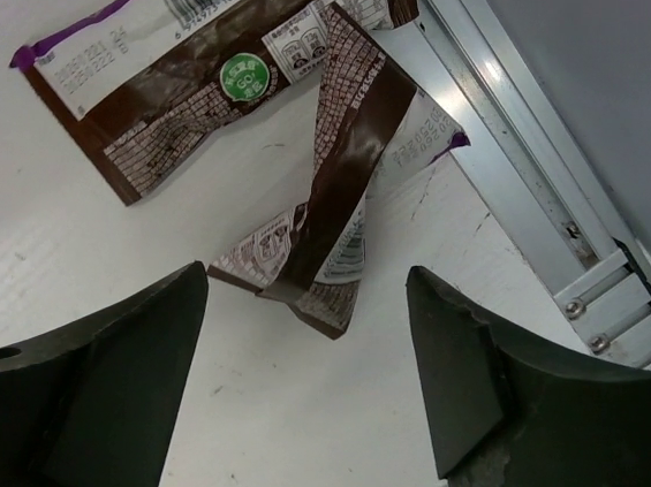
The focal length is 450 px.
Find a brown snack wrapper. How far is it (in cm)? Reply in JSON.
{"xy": [383, 130], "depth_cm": 13.0}
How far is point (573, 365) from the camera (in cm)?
7.0
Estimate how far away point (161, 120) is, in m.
0.153
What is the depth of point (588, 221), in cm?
20.4
